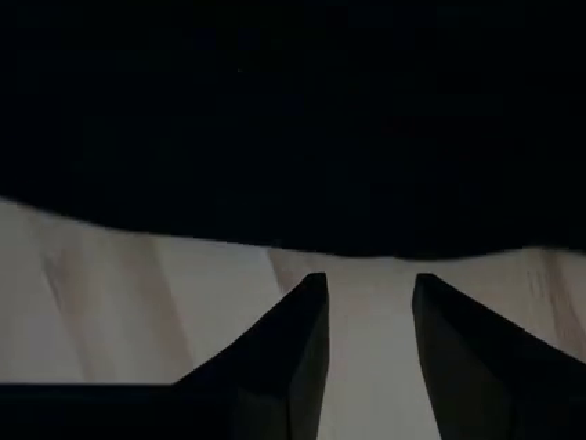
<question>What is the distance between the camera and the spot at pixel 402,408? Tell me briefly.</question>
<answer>About 15.8 centimetres.</answer>
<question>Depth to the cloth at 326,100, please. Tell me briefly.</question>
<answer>14.9 centimetres from the camera.</answer>
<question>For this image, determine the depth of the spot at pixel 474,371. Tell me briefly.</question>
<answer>6.8 centimetres from the camera.</answer>
